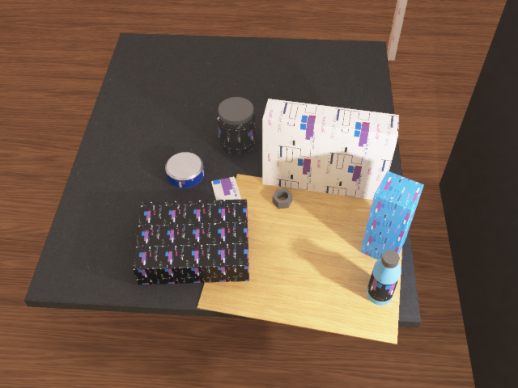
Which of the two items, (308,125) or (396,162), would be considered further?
(396,162)

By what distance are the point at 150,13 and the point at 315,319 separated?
2148mm

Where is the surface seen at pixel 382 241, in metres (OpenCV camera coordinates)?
(0.238, 0.091, 1.109)

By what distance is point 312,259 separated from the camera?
116.3cm

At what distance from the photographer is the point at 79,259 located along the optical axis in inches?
45.95

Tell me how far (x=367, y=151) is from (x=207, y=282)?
0.411 meters

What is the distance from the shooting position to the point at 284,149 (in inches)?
46.77

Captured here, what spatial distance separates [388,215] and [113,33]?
80.65 inches

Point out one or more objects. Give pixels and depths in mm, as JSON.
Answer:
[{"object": "can", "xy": [184, 170], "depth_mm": 1273}, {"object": "box", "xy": [327, 148], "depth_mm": 1162}]

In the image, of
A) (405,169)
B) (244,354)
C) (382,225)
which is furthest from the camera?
(405,169)

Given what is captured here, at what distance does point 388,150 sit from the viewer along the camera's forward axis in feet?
3.723

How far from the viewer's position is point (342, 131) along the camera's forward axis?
1.118 metres

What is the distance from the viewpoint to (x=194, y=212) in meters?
1.167

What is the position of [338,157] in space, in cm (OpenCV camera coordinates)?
(16.3, -7.5, 117.6)

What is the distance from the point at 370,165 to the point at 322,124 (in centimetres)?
14.1

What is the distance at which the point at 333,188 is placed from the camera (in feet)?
4.114

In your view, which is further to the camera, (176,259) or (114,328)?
(114,328)

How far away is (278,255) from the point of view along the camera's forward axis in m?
1.168
